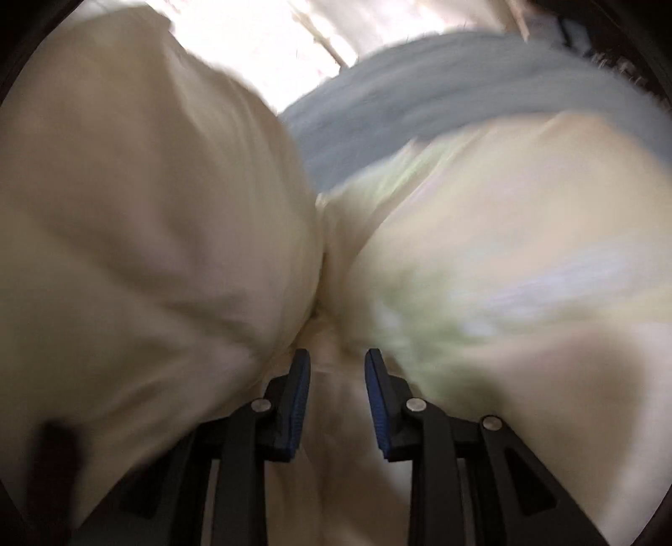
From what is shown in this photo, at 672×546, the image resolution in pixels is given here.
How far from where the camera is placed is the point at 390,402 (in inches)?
3.08

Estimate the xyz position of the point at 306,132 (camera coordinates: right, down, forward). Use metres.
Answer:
(-0.069, -0.357, 0.507)

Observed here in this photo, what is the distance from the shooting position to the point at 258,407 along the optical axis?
0.07m

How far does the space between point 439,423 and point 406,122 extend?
394mm

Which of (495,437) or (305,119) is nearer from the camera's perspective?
(495,437)

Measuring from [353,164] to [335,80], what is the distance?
69.9 centimetres

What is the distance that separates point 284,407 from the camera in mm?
76

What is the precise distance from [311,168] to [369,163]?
126 mm

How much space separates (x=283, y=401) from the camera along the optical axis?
3.11 inches

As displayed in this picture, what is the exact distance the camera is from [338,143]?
0.40 m

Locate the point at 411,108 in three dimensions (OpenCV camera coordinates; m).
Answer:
(0.122, -0.294, 0.332)

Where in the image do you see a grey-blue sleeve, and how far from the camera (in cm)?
(420,92), 34.5 cm

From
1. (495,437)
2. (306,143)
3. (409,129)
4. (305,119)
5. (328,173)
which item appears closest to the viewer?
(495,437)

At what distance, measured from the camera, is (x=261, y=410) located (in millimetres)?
71

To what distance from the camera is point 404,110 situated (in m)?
0.34

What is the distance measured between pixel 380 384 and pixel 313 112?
72.0 centimetres

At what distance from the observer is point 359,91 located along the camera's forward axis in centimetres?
49.1

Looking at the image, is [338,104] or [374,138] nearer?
[374,138]
